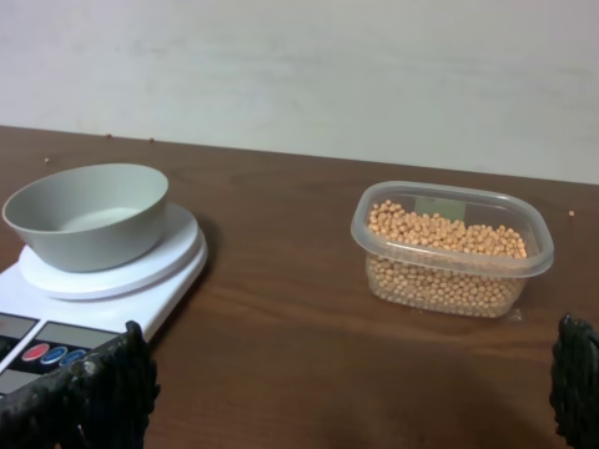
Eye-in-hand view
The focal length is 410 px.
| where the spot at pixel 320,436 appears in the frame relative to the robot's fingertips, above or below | below |
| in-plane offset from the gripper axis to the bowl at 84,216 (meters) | left 0.242, then down 0.077 |
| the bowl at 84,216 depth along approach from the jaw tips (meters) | 0.264 |
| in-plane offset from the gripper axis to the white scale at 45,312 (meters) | left 0.223, then down 0.113 |
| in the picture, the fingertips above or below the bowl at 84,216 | below |
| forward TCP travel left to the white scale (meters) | 0.168 |
